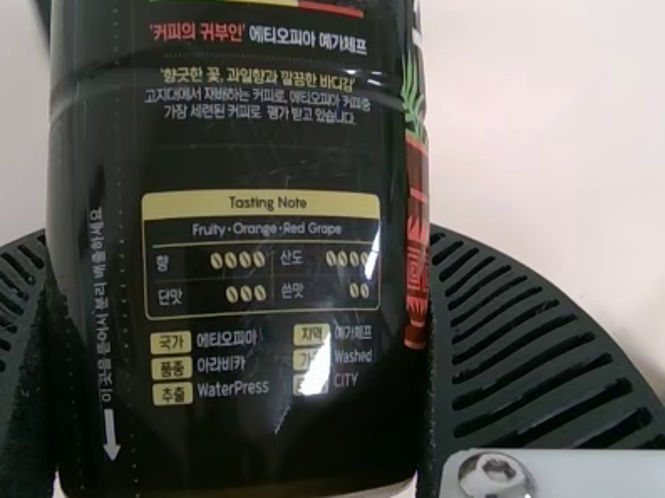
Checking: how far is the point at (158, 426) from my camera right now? 8 cm or so.
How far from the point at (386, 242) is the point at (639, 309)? Best guess: 19 cm.
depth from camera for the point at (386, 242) The point at (386, 242) sits about 9 cm away.
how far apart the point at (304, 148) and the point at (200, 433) roughly 4 cm
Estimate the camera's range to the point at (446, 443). 8 cm, roughly.
